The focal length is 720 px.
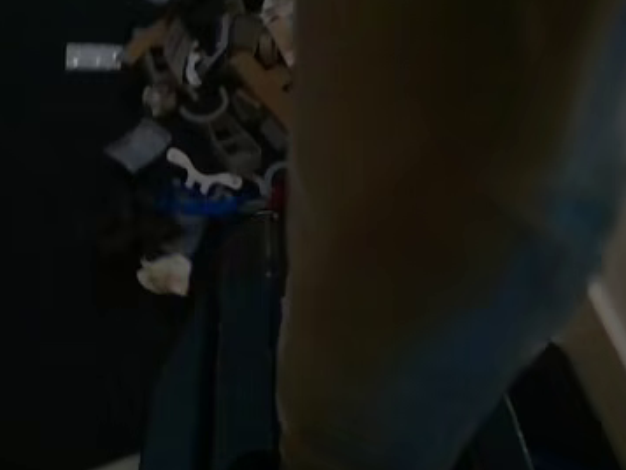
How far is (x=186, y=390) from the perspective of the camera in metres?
0.073

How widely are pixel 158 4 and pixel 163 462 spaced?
96.3cm

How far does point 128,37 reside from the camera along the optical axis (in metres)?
0.927

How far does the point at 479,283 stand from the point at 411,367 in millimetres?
10

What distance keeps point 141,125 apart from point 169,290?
220 millimetres

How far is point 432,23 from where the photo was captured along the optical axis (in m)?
0.048

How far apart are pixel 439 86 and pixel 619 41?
1.3 centimetres

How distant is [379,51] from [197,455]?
0.041 m

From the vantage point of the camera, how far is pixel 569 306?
0.219ft

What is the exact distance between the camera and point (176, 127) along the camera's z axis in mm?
887

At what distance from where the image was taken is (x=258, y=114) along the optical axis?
0.908 m

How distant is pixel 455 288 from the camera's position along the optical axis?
0.059 m

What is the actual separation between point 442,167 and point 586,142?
0.011 m

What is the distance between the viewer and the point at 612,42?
5.0cm

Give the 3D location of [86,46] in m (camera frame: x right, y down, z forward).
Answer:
(-0.298, -0.248, 0.903)

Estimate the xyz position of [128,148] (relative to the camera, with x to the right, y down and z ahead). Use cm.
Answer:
(-22.7, -10.7, 85.9)

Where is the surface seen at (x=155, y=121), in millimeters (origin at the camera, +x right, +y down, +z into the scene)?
(-200, -143, 883)

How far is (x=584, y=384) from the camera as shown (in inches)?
36.26
